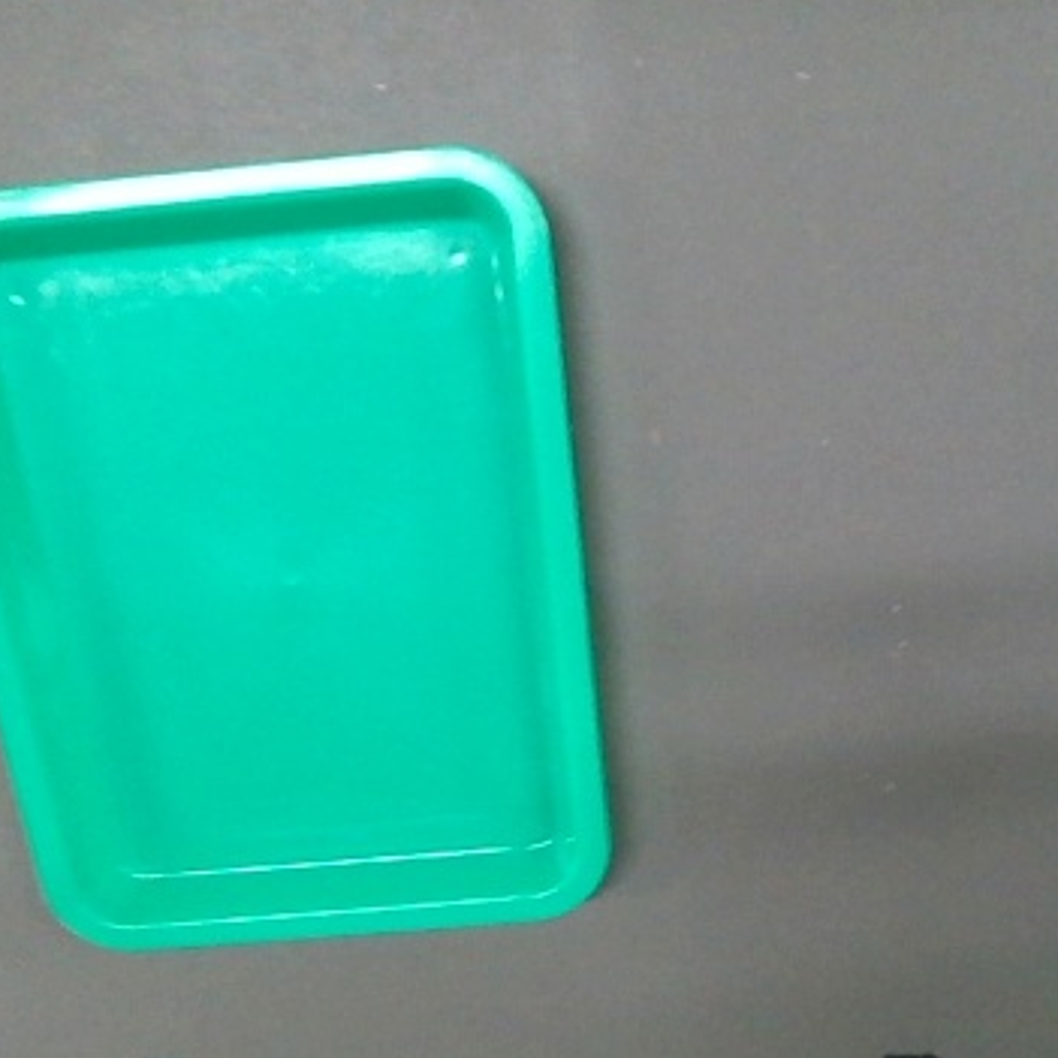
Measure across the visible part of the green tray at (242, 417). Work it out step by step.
True size ≈ 33.1 cm
Opposite edges: (210, 173), (283, 938)
Size in the image = √((283 − 210)² + (938 − 173)²) = 768 px
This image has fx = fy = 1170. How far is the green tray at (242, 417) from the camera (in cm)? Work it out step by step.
Distance from the camera = focal length × true size / size in the image = 1170 × 33.1 / 768 = 50.4 cm
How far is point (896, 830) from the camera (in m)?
0.557
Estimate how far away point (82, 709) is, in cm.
53.8
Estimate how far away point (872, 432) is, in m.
0.502
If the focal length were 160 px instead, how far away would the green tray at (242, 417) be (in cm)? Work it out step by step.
Distance from the camera = focal length × true size / size in the image = 160 × 33.1 / 768 = 6.9 cm
